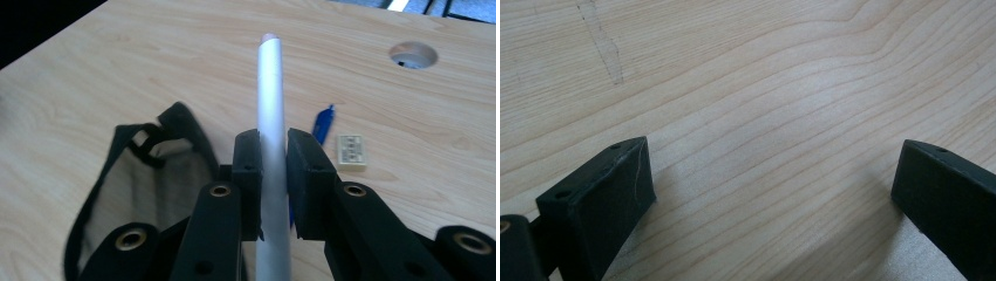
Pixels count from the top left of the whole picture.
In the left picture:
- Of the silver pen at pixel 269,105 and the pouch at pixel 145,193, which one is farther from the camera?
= pouch
